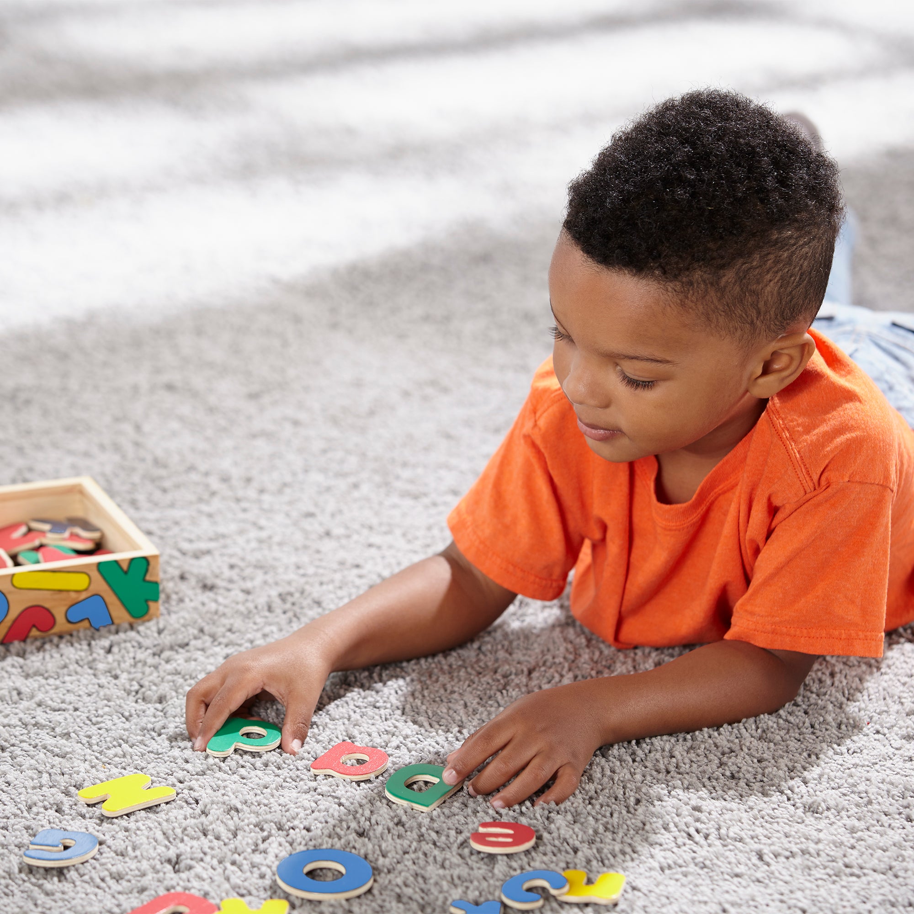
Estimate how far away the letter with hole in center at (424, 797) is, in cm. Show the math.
Endpoints: (385, 787), (458, 787)
Physical span ≈ 4.2 cm
Apparent span = 458 - 385 = 73 px
Focal length ≈ 3010 px
Depth = focal length × physical span / apparent span = 3010 × 4.2 / 73 = 173.2 cm
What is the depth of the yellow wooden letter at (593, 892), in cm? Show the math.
Endpoints: (562, 873), (625, 877)
Physical span ≈ 3.5 cm
Apparent span = √((625 - 562)² + (877 - 873)²) = 63 px
Depth = focal length × physical span / apparent span = 3010 × 3.5 / 63 = 167.2 cm
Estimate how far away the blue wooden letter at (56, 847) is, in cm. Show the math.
Endpoints: (24, 851), (97, 850)
Physical span ≈ 4.1 cm
Apparent span = √((97 - 24)² + (851 - 850)²) = 73 px
Depth = focal length × physical span / apparent span = 3010 × 4.1 / 73 = 169.1 cm
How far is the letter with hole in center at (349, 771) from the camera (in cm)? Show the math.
Endpoints: (317, 758), (384, 770)
Physical span ≈ 4.1 cm
Apparent span = √((384 - 317)² + (770 - 758)²) = 68 px
Depth = focal length × physical span / apparent span = 3010 × 4.1 / 68 = 181.5 cm
